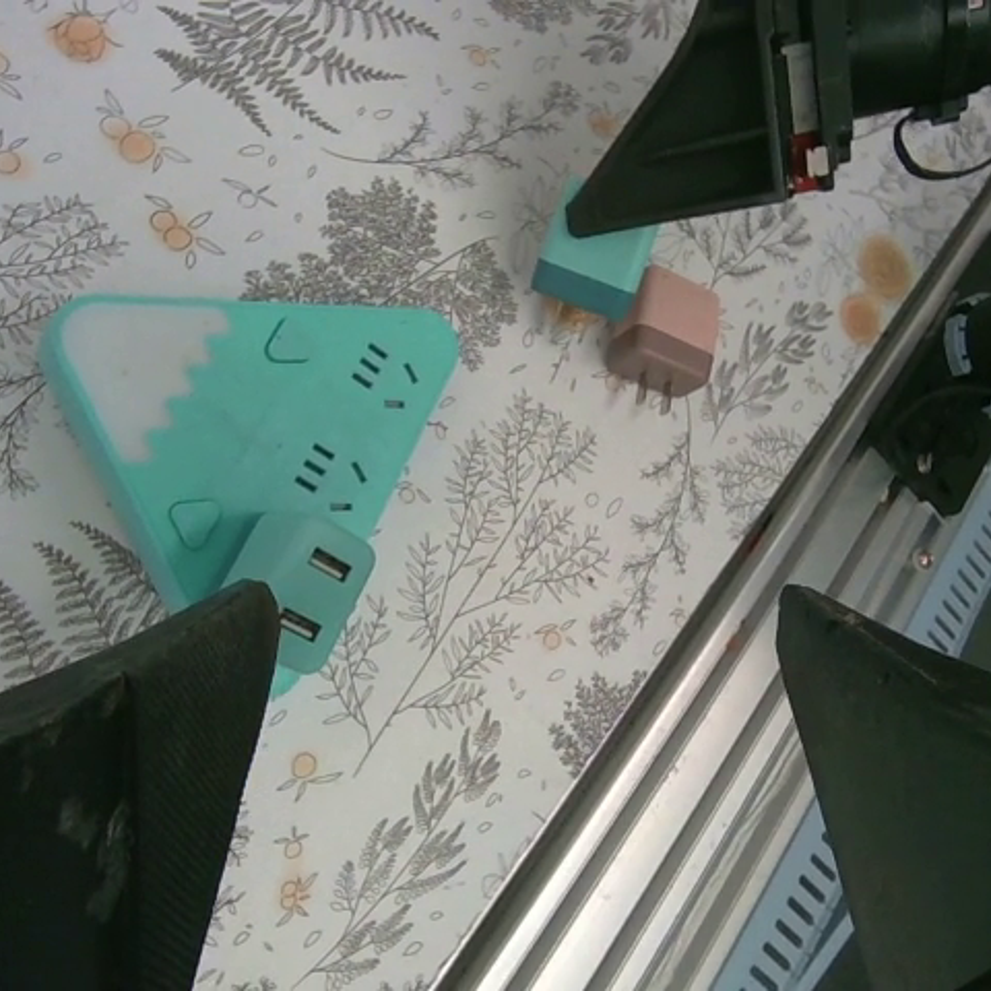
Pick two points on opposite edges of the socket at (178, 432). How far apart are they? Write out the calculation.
True span ≈ 11.0 cm
Edge pixels: (46, 378), (380, 515)
Span in the image = √((380 − 46)² + (515 − 378)²) = 361 px
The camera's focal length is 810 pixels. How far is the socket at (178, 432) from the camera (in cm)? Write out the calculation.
Distance = focal length × true span ÷ span in the image = 810 × 11.0 ÷ 361 = 24.7 cm
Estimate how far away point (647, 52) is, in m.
0.407
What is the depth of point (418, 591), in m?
0.312
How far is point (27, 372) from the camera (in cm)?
27.0
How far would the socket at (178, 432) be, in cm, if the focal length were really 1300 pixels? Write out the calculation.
Distance = focal length × true span ÷ span in the image = 1300 × 11.0 ÷ 361 = 39.6 cm
